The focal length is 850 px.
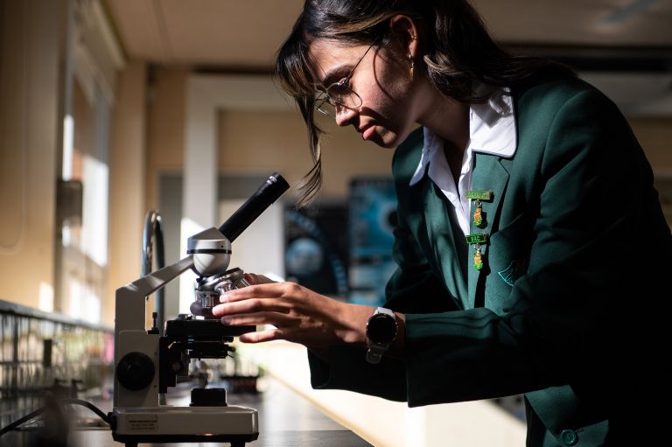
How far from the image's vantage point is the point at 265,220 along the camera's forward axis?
21.4 ft

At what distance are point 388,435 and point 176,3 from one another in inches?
122

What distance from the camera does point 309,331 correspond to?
1.03 metres

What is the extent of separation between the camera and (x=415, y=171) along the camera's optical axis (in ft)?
4.96

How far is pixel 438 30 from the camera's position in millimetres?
1282

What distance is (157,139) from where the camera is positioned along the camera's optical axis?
21.8ft

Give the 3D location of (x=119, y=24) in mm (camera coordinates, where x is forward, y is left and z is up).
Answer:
(5926, 1517, 1391)

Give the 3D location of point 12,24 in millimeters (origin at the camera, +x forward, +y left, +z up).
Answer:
(3535, 1351, 834)

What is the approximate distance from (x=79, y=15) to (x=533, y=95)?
401 centimetres

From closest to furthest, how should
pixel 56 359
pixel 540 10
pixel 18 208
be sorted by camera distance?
pixel 56 359 < pixel 18 208 < pixel 540 10

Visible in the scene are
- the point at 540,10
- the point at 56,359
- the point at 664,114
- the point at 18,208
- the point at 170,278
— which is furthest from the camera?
the point at 664,114

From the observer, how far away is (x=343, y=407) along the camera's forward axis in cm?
581

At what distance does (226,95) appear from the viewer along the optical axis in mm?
6574

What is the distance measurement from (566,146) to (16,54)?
3.00 meters

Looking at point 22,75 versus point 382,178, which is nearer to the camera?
point 22,75

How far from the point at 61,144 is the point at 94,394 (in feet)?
3.91

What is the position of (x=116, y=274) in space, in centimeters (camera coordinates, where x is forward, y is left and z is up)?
(636, 165, -38)

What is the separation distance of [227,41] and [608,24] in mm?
2727

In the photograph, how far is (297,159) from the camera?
6.71 m

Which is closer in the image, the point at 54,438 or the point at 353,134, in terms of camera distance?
the point at 54,438

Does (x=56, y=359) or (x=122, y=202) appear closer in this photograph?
(x=56, y=359)

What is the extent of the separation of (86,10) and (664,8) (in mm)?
3740

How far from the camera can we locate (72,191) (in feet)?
12.3
